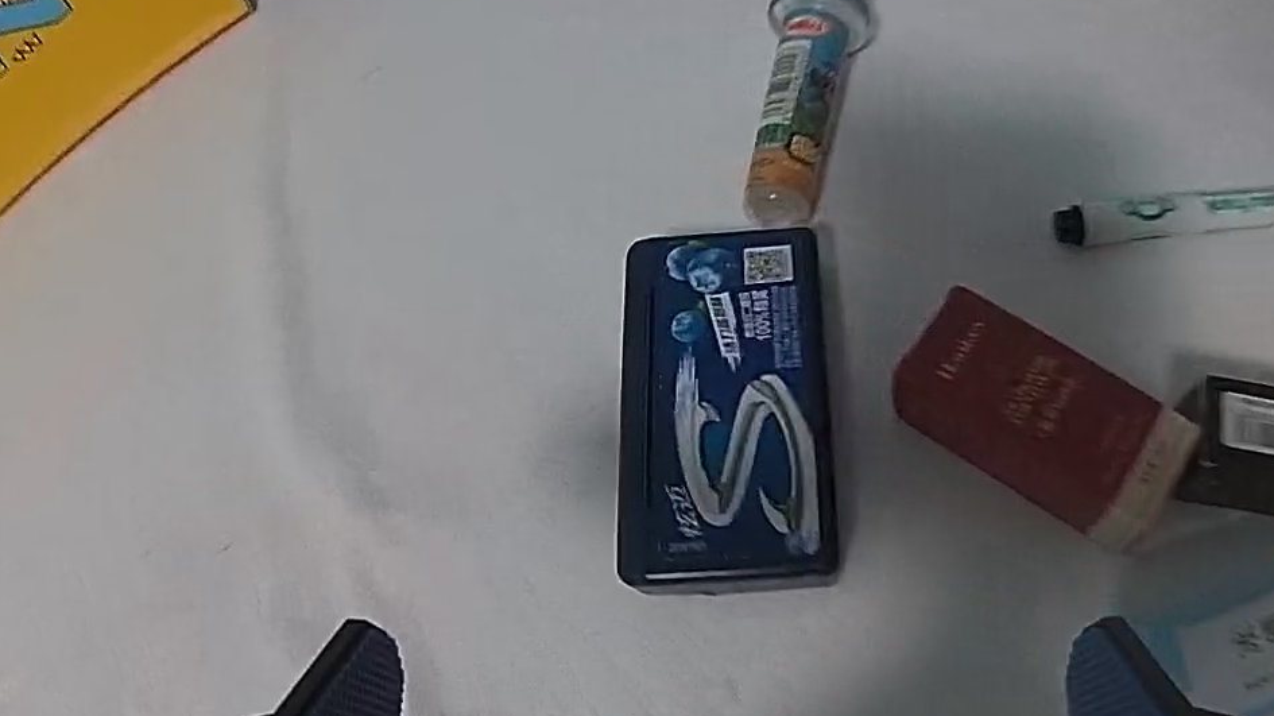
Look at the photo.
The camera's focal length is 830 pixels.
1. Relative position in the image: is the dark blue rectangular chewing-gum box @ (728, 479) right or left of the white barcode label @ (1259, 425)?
left
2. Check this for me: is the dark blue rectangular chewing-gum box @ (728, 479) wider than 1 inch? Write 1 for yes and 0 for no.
1
